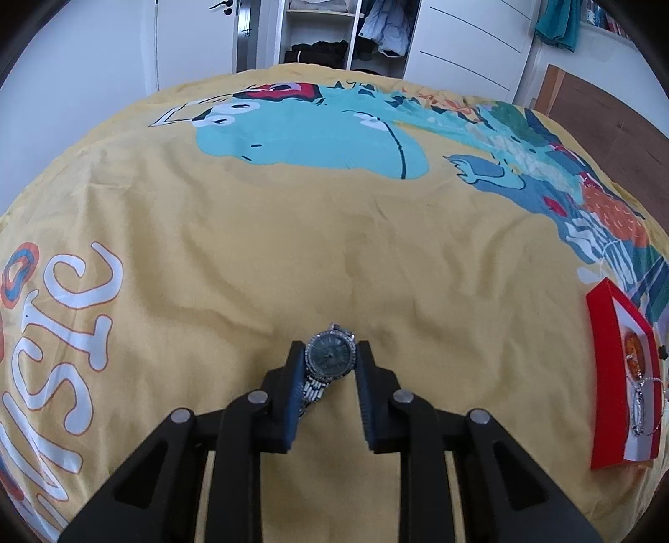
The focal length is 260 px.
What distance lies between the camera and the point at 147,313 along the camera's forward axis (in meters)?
0.128

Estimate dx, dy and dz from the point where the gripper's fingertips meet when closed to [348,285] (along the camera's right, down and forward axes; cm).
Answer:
(1.1, -3.2, 2.9)

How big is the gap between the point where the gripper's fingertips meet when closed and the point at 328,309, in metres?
0.026

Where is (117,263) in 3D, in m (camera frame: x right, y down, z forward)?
(-0.158, -0.013, 0.140)

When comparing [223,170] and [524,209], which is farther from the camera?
[524,209]

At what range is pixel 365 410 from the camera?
81 millimetres

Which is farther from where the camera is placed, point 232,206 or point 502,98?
point 502,98

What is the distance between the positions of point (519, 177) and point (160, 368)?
1.752 feet

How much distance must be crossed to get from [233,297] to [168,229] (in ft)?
0.287

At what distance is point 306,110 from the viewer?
363mm

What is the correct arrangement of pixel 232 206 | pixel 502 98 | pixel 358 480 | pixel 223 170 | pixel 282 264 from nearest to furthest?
pixel 358 480
pixel 282 264
pixel 232 206
pixel 223 170
pixel 502 98

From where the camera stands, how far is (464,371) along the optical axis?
0.440 feet

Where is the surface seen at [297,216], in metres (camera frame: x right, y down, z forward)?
(-0.026, -0.049, 0.190)

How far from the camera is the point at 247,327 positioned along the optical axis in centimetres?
13.6

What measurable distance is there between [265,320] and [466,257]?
0.162 metres

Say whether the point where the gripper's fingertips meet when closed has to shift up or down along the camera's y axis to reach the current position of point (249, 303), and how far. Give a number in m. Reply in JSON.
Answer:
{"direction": "up", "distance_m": 0.022}

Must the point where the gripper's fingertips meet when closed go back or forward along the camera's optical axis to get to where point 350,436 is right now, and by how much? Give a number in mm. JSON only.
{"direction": "back", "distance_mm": 22}

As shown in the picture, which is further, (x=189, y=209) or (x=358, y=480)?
(x=189, y=209)

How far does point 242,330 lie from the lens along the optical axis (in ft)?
0.443

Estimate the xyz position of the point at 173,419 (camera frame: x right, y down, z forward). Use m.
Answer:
(-0.049, 0.044, 0.061)

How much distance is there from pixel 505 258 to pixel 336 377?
19.6 centimetres

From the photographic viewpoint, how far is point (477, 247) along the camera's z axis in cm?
20.0

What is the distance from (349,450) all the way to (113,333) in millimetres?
151

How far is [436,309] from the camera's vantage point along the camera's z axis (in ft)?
0.516

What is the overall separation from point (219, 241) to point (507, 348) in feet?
0.717

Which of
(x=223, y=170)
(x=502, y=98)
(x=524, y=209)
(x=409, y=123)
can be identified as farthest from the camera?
(x=502, y=98)

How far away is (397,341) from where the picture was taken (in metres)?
0.142
